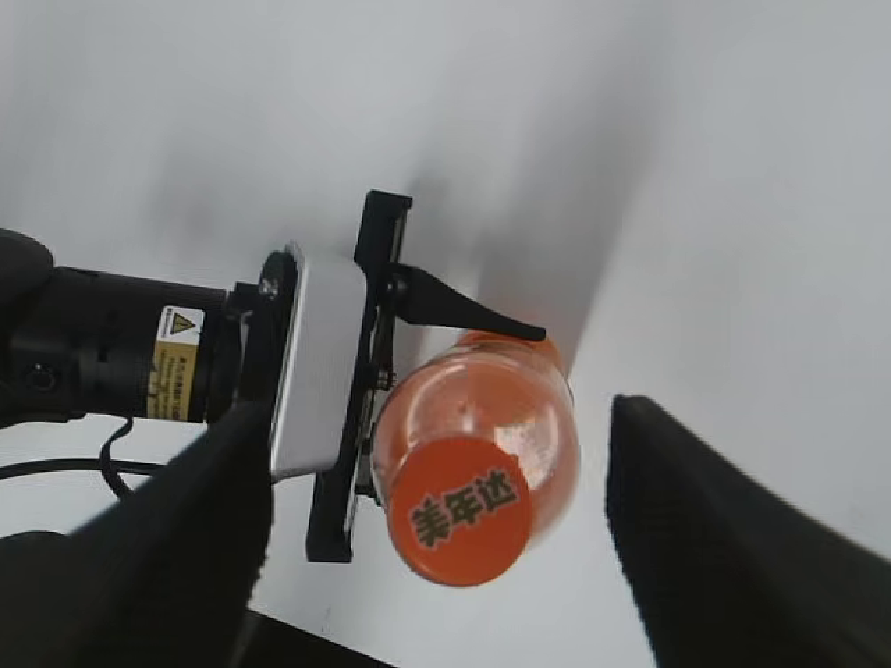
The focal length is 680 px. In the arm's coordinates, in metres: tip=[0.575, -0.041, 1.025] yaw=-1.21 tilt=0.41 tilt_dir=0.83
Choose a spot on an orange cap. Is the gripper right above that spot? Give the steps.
Orange cap: at (460, 508)
Spot straight below the gripper: (483, 385)
Gap right in the image ≈ 0.000 m
Gap up in the image ≈ -0.017 m
Image right, in the arm's axes = (cos(yaw), sin(yaw)) = (cos(-1.21), sin(-1.21)) = (0.353, -0.936)
Image up, in the arm's axes = (-sin(yaw), cos(yaw)) = (0.936, 0.353)
Move = gap right · image right + gap up · image up = 0.000 · (0.353, -0.936) + (-0.017) · (0.936, 0.353) = (-0.016, -0.006) m
New position = tip + move = (0.575, -0.041) + (-0.016, -0.006) = (0.559, -0.047) m
Length of the move = √((-0.016)² + (-0.006)²) = 0.017 m
Lined up (within 0.02 m)? 0.017 < 0.02, so yes
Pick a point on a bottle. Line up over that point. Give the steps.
Bottle: at (475, 455)
Spot straight below the gripper: (483, 385)
Gap right in the image ≈ 0.003 m
Gap up in the image ≈ -0.006 m
Image right, in the arm's axes = (cos(yaw), sin(yaw)) = (cos(-1.21), sin(-1.21)) = (0.353, -0.936)
Image up, in the arm's axes = (-sin(yaw), cos(yaw)) = (0.936, 0.353)
Move = gap right · image right + gap up · image up = 0.003 · (0.353, -0.936) + (-0.006) · (0.936, 0.353) = (-0.005, -0.005) m
New position = tip + move = (0.575, -0.041) + (-0.005, -0.005) = (0.570, -0.046) m
Length of the move = √((-0.005)² + (-0.005)²) = 0.007 m
Lined up before moving (within 0.02 m)? 0.007 < 0.02, so yes
